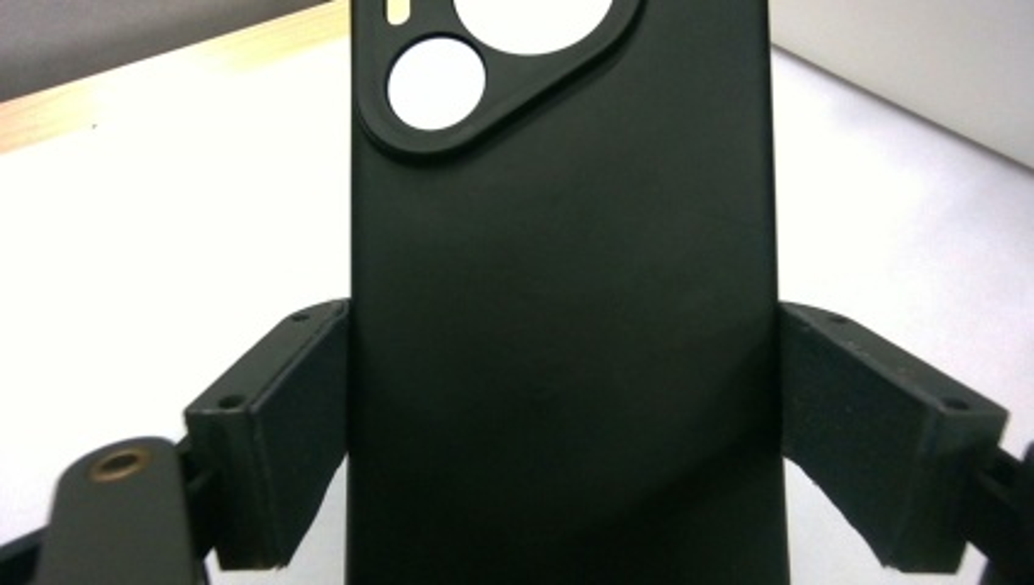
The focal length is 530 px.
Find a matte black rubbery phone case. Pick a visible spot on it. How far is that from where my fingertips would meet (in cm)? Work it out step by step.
Where the fingertips would meet: pixel (562, 327), depth ≈ 11.4 cm
Matte black rubbery phone case: pixel (564, 386), depth ≈ 8.6 cm
Forward = object depth - fingertip depth = 8.6 - 11.4 = -2.8 cm
Right of the fingertips ≈ -0.2 cm
Down from the fingertips ≈ 0.8 cm
Straight-line distance = √(forward² + right² + down²) = √((-2.8)² + (-0.2)² + 0.8²) = 2.9 cm
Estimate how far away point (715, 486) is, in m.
0.084
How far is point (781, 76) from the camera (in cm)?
33.7
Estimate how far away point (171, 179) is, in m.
0.258
